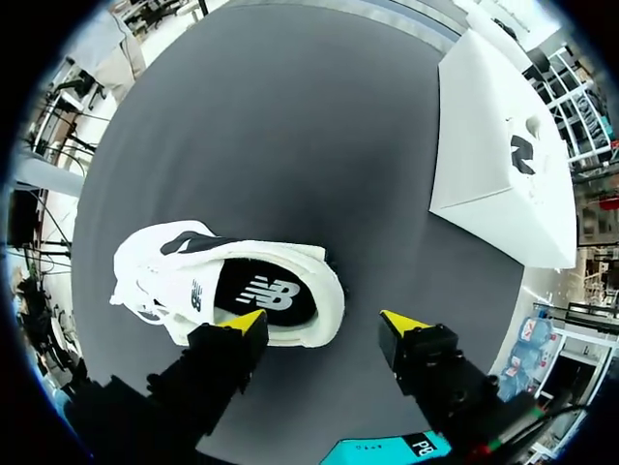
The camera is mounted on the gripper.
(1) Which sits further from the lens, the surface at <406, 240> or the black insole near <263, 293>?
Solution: The surface at <406, 240>.
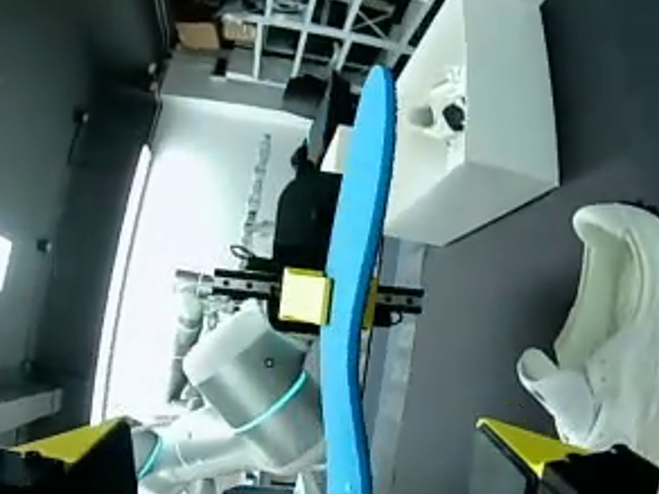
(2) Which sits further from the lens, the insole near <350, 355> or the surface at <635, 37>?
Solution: The surface at <635, 37>.
